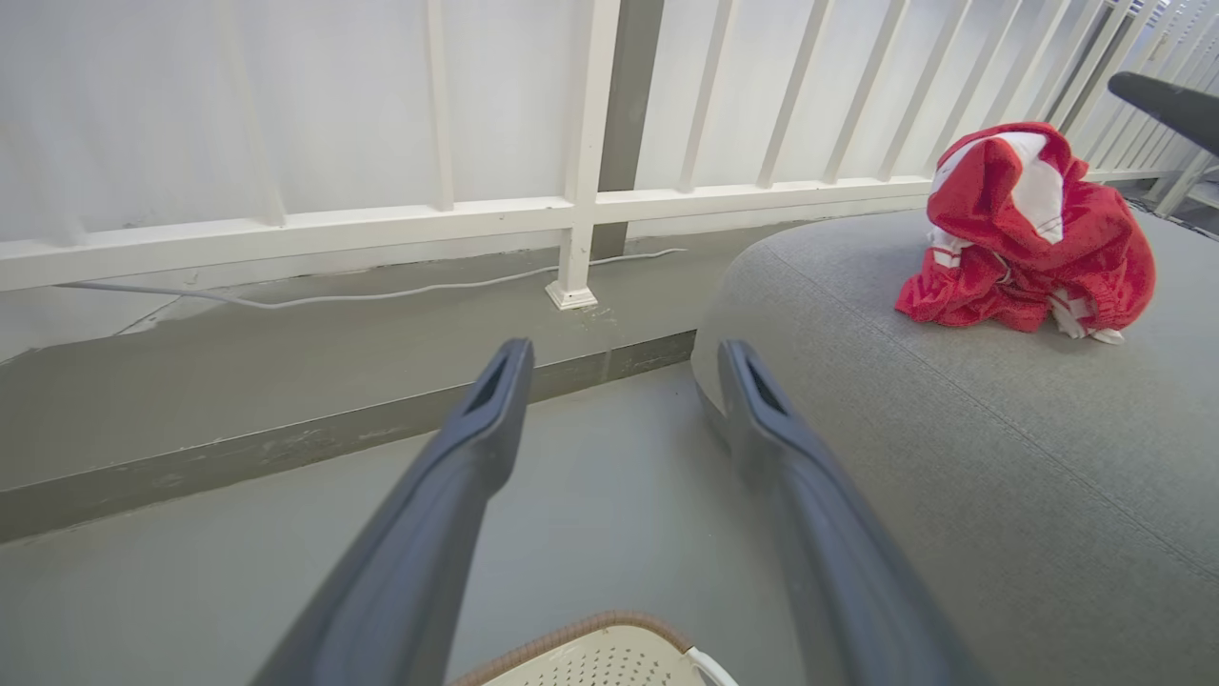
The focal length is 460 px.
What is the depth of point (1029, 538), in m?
0.329
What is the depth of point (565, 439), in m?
0.667
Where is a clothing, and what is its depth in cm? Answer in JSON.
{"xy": [1019, 230], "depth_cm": 35.5}
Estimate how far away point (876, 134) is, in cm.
106.8
